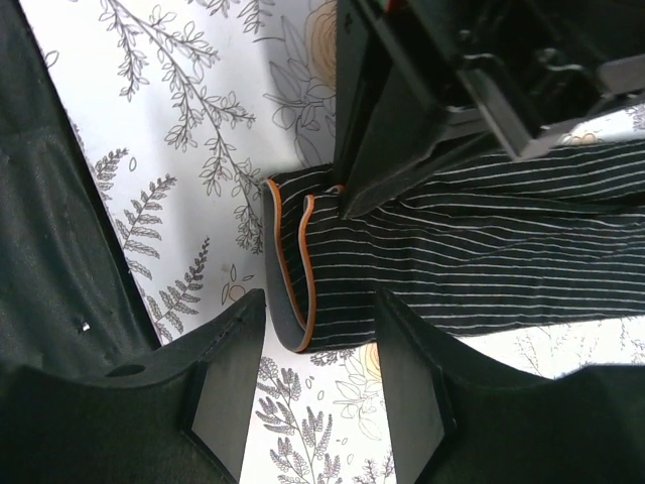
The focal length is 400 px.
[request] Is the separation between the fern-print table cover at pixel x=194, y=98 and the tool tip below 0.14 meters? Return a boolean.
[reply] True
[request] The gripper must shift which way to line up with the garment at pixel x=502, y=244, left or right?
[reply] The answer is right.
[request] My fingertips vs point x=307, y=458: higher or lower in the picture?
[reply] The fingertips are higher in the picture.
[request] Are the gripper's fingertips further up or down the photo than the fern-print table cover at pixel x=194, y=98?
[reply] The gripper's fingertips are further down in the photo.
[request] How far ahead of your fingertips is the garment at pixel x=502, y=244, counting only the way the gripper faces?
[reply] Something like 3.9 centimeters.
